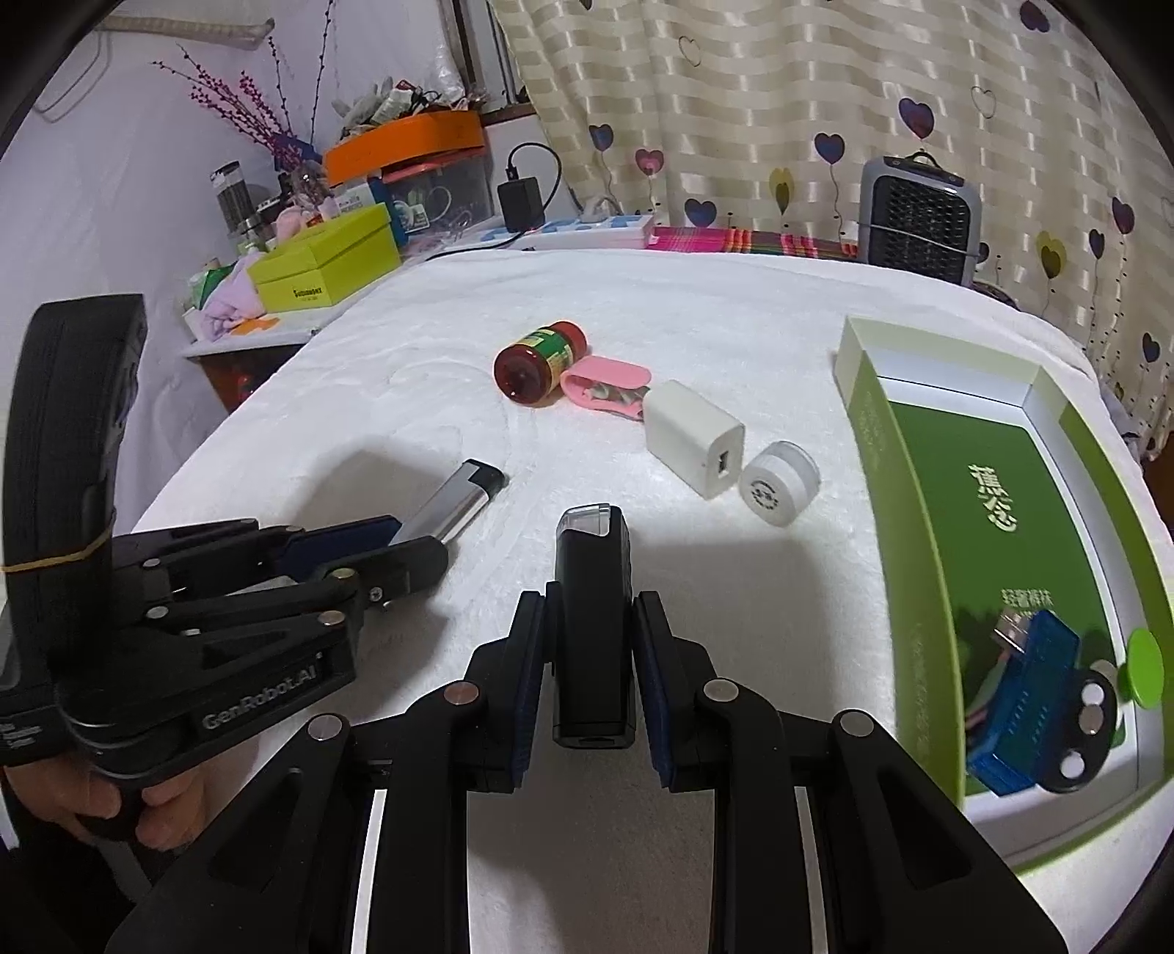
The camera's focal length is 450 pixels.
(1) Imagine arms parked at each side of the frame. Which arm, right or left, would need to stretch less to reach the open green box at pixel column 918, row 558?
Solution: right
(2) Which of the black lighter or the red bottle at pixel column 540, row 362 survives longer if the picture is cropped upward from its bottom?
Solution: the red bottle
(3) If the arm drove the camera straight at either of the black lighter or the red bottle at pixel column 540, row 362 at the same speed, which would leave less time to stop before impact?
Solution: the black lighter
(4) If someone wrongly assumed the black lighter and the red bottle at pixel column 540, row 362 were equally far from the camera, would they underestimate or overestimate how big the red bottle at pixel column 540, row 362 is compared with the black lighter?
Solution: underestimate
